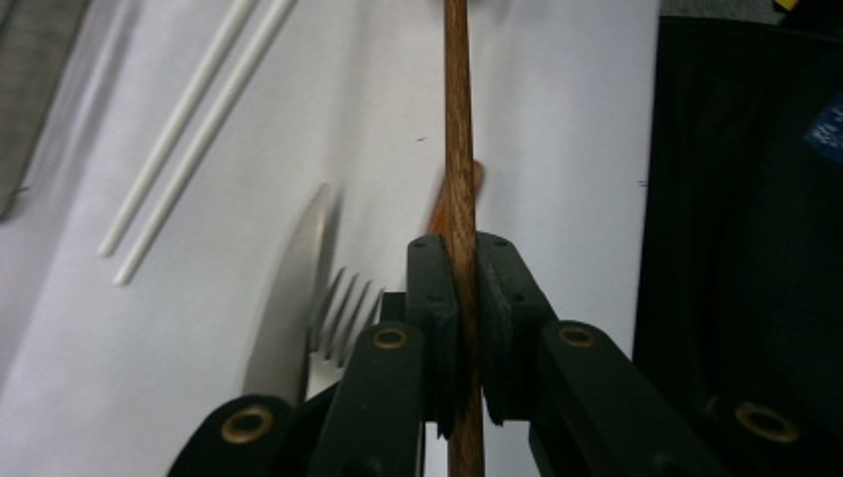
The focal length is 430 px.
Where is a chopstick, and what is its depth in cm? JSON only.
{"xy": [209, 132], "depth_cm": 18.9}
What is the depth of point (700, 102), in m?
0.252
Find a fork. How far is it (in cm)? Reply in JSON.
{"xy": [342, 317], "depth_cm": 17.2}
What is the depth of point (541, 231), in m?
0.180
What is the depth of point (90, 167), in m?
0.186
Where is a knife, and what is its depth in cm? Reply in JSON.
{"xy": [277, 374], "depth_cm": 16.0}
